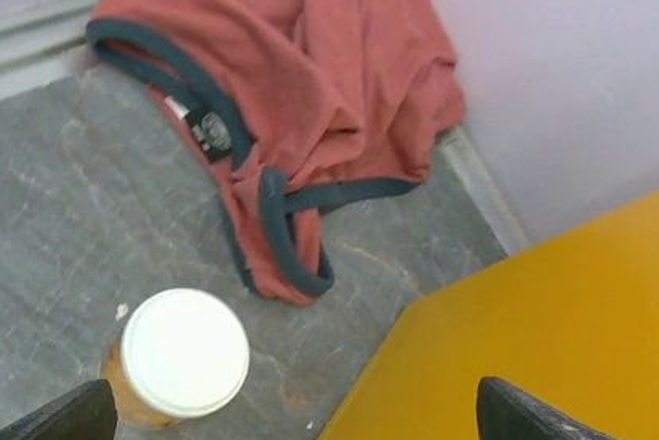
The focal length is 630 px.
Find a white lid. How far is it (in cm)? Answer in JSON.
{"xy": [184, 340], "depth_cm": 31.7}
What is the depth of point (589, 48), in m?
0.457
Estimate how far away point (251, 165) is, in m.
0.407
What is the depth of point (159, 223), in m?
0.408
